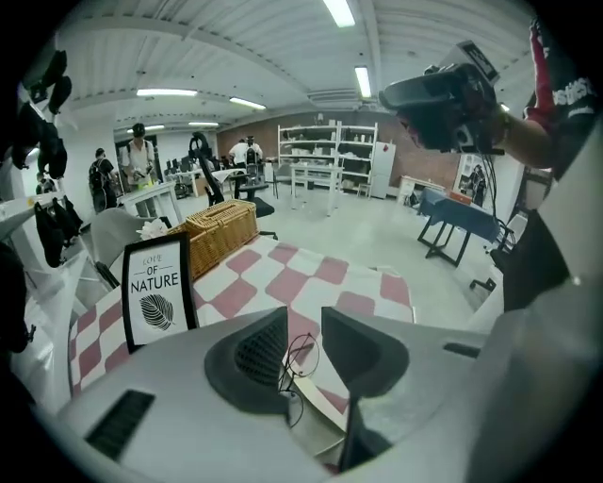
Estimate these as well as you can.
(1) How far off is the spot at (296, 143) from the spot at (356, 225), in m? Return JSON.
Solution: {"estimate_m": 3.63}
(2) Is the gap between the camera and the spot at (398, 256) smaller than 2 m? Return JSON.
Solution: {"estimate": true}
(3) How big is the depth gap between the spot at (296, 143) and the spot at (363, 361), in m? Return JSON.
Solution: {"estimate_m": 4.03}
